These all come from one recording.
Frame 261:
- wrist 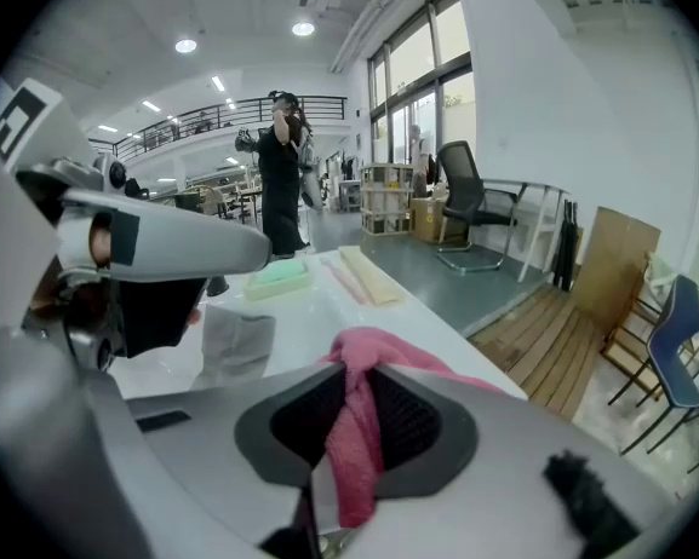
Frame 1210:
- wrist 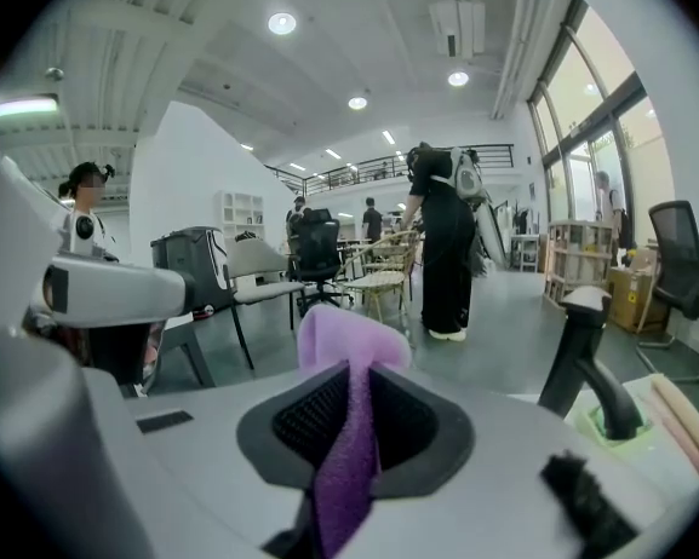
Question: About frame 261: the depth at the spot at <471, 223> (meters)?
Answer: Roughly 1.11 m.

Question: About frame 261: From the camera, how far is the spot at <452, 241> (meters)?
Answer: Roughly 1.93 m.

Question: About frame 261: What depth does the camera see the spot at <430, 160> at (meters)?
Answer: Roughly 2.51 m.

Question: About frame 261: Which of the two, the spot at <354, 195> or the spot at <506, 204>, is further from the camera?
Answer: The spot at <354, 195>.

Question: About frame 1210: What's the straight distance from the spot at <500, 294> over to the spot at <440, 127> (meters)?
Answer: Roughly 5.43 m.

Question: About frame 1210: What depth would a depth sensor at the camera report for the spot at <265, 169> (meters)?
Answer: Roughly 3.68 m.

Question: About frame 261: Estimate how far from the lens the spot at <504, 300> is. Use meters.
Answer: Roughly 0.91 m.

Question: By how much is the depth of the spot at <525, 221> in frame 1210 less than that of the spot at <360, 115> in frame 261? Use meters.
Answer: 0.70 m.

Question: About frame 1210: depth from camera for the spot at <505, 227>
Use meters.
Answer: Roughly 3.84 m.

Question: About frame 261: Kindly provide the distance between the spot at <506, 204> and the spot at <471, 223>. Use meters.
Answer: Roughly 0.59 m.

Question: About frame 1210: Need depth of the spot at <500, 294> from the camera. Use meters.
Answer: Roughly 1.83 m.

